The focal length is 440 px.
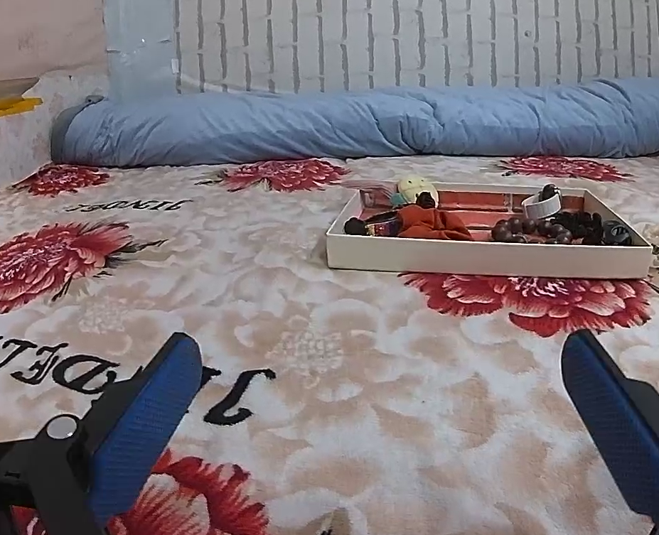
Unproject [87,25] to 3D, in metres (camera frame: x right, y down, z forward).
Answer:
(-0.789, -0.715, 1.071)

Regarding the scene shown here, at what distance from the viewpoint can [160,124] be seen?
0.97 metres

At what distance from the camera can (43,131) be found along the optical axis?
0.95 meters

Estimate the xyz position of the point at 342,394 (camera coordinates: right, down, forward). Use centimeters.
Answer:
(0.7, 7.9, 26.4)

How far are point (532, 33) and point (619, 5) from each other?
0.39 meters

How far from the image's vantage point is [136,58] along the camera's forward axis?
1.27m

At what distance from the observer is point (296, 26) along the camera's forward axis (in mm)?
1241

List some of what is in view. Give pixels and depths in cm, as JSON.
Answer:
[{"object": "floral blanket", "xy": [307, 400], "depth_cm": 26.1}]

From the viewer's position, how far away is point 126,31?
1.23 m

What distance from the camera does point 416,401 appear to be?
0.25 metres

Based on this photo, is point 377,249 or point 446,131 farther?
point 446,131

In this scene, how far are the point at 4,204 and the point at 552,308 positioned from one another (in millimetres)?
963

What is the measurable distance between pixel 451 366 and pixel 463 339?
35 mm

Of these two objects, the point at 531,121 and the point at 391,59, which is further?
the point at 391,59

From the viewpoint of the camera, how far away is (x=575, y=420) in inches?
8.45

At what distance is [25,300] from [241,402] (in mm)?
284

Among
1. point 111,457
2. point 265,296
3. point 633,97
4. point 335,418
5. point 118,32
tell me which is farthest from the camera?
point 118,32

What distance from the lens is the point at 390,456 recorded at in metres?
0.21
